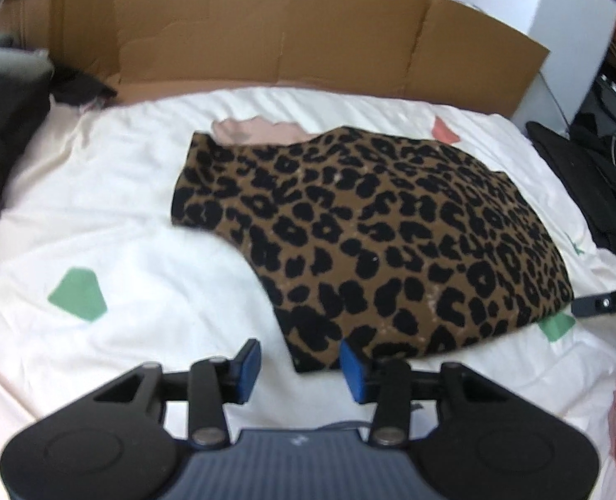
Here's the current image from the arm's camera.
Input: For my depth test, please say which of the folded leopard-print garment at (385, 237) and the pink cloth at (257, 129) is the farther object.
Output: the pink cloth
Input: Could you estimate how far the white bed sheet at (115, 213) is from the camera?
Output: 21.7 cm
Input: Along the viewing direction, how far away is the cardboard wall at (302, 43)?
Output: 43.3 cm
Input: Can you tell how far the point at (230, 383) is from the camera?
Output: 9.2 cm
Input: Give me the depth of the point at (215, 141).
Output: 26.5 cm
